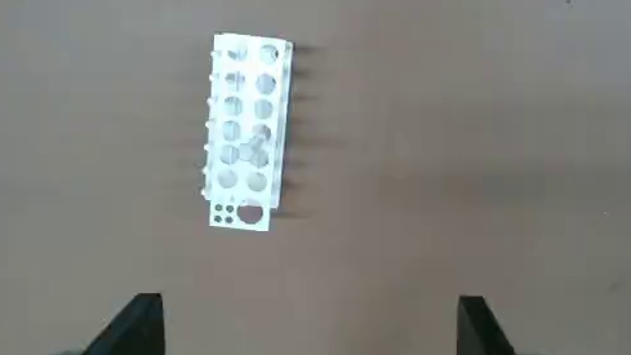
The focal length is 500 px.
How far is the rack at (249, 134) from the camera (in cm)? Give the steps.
Real size ≈ 21.9 cm
Opposite edges: (239, 228), (254, 36)
Size in pixels = √((254 − 239)² + (228 − 36)²) = 193 px
Depth = focal length × real size / size in pixels = 500 × 21.9 / 193 = 56.7 cm
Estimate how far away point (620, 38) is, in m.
0.642
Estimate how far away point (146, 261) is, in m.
0.693
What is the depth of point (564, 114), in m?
0.659
